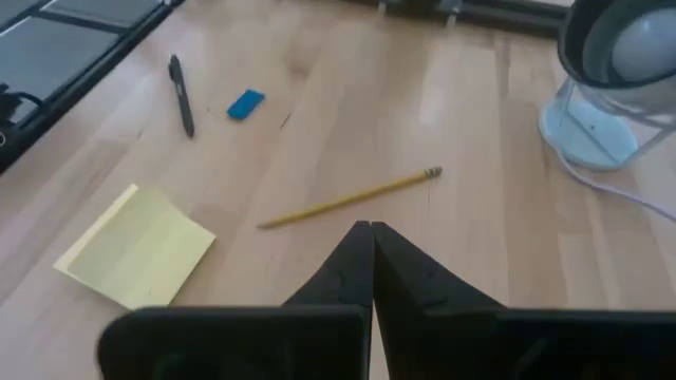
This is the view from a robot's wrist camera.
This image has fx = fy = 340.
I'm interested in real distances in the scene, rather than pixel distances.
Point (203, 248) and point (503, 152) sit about 31.6 cm from each other.
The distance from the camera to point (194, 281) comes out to 26.7 cm.
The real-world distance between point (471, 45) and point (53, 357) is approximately 56.3 cm.
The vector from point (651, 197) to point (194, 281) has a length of 44.3 cm.
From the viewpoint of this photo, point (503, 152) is 37.0 cm away.
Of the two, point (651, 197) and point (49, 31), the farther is point (49, 31).
